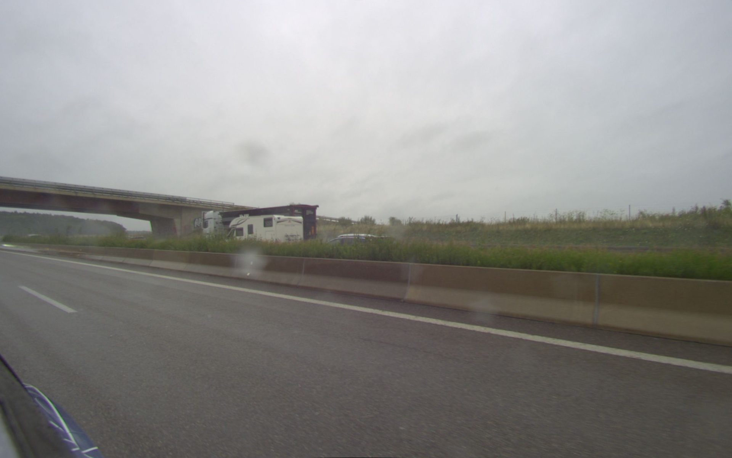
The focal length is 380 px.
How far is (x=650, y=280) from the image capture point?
5.70 meters

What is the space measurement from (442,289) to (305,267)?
14.0 feet

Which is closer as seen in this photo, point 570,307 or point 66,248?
point 570,307

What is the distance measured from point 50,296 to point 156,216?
6093 cm

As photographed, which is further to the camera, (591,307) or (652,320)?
(591,307)

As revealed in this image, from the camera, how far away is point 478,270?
24.1 ft

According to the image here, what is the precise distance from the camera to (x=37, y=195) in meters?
52.7

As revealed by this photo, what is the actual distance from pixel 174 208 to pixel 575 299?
69.7 metres

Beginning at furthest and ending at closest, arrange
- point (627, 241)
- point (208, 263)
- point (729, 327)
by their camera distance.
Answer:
point (627, 241), point (208, 263), point (729, 327)

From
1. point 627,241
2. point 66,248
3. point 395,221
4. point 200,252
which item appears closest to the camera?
point 200,252

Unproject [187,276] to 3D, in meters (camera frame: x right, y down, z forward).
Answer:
(-6.65, 1.83, 14.59)

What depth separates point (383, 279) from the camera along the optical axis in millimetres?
8707

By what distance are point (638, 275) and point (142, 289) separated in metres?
12.1

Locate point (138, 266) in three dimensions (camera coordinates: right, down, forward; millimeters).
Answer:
(-10615, 1794, 18203)

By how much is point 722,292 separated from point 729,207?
85.9 ft

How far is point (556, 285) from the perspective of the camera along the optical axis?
6330 mm

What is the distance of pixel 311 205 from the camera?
28.3 m

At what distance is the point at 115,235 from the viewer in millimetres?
25232

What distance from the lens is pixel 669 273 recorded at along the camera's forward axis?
559 centimetres

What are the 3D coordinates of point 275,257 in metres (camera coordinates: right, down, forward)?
(-2.59, 0.89, 11.64)

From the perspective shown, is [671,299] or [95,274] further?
[95,274]

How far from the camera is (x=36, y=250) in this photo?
34157 mm

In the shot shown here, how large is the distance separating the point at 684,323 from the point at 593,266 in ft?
4.44
